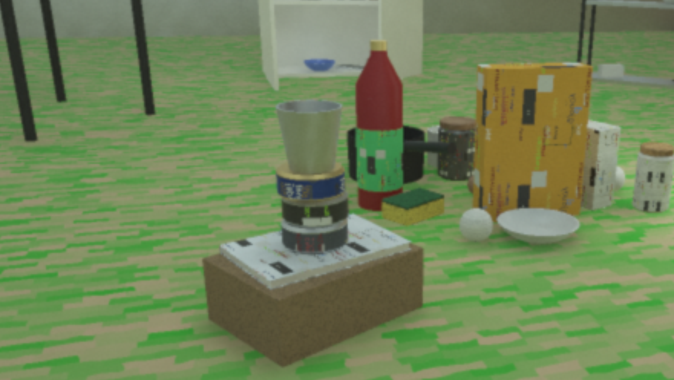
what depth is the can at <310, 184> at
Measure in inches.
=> 35.2 in
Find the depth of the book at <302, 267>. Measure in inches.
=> 35.1 in
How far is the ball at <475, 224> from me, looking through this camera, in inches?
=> 46.7 in
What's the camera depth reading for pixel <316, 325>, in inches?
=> 34.6 in
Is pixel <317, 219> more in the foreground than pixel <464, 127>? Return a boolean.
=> True
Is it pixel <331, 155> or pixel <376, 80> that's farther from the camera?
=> Pixel <376, 80>
